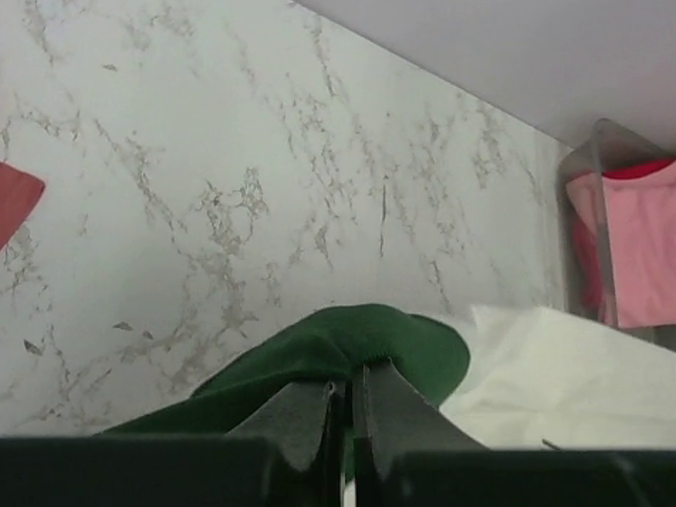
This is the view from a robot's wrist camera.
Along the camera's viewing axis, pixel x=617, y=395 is 16in out.
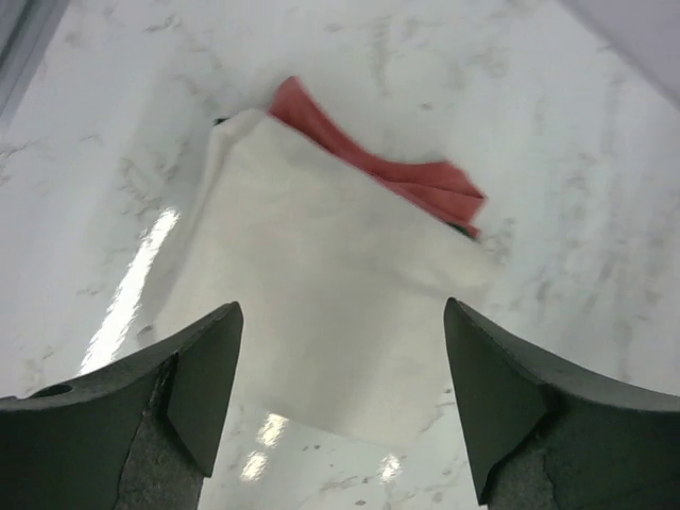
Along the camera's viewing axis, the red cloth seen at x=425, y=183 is 16in out.
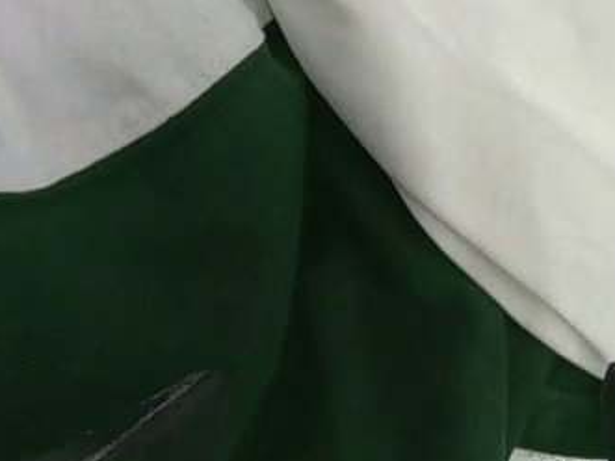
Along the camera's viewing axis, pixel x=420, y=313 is 8in out.
